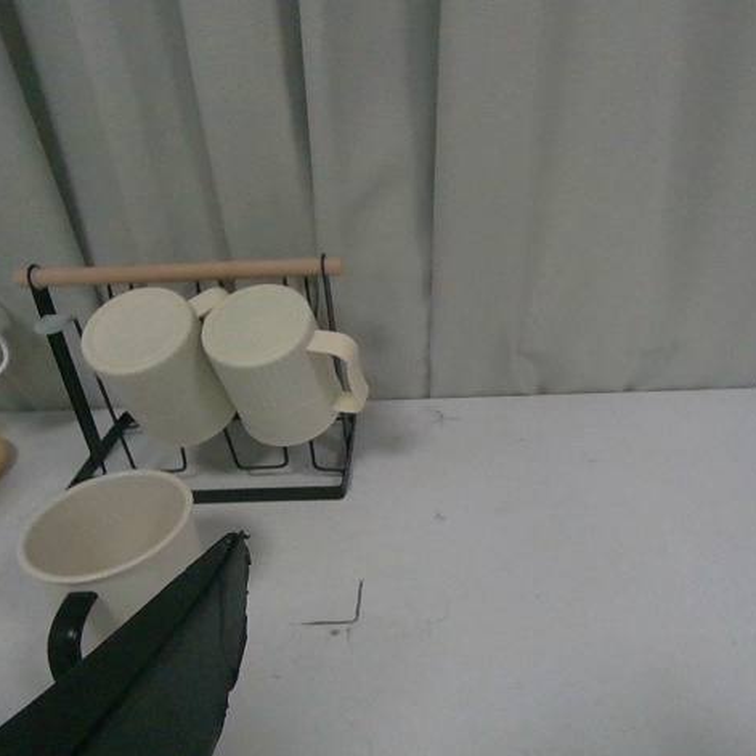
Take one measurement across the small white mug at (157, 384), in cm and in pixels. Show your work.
Real span ≈ 11.1 cm
Opposite edges: (151, 287), (162, 441)
Apparent span = √((162 − 151)² + (441 − 287)²) = 154 px
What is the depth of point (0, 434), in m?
0.60
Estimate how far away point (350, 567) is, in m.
0.44
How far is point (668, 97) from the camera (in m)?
0.47
